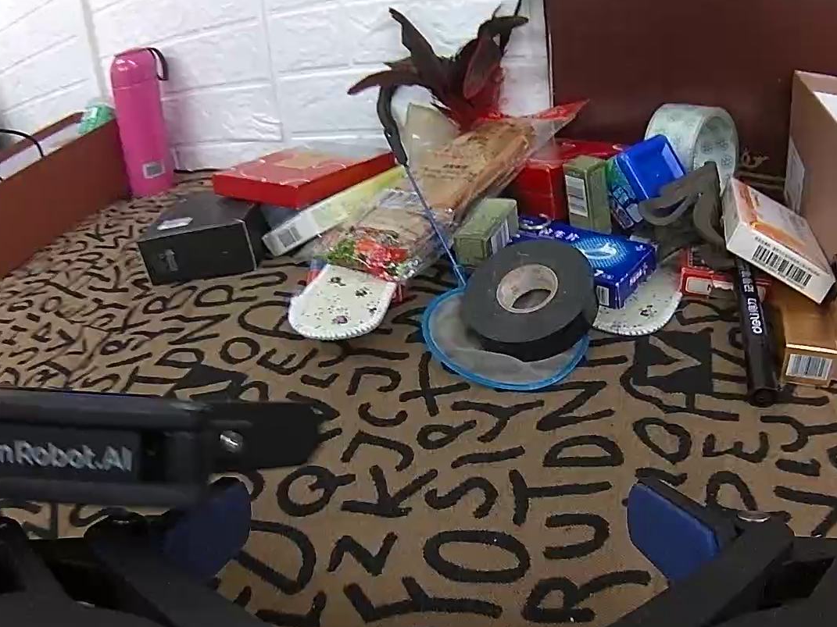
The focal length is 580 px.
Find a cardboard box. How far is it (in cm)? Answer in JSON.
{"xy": [206, 236], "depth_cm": 41.1}
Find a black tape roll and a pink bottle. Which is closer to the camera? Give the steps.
Black tape roll: pixel (527, 303), depth ≈ 33.7 cm
Pink bottle: pixel (137, 73), depth ≈ 58.7 cm
Comparison: 33.7 < 58.7
Closer to the camera: black tape roll
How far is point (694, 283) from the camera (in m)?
0.333
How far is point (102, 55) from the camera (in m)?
0.657
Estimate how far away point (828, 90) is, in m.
0.368
